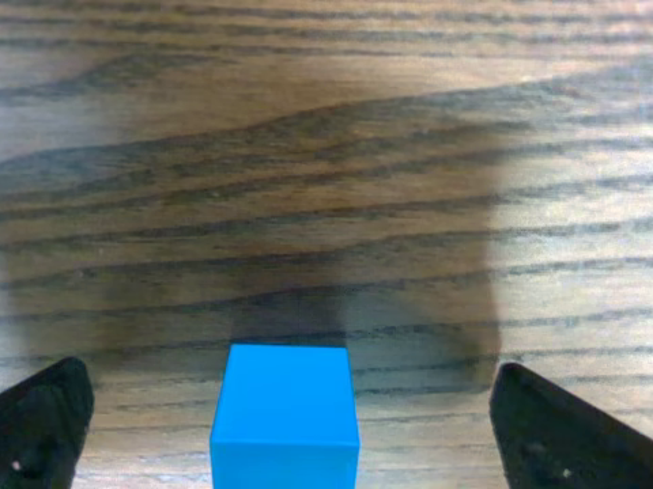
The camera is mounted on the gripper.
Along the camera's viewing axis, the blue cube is 8 centimetres out.
